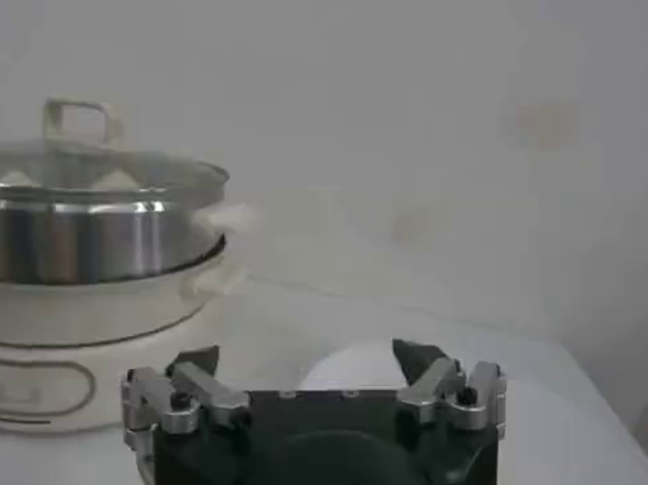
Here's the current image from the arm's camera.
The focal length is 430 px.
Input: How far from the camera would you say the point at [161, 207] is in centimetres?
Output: 34.0 cm
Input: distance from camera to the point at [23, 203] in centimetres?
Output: 28.4 cm
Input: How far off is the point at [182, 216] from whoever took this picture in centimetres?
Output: 36.0 cm
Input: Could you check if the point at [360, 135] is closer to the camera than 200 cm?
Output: Yes
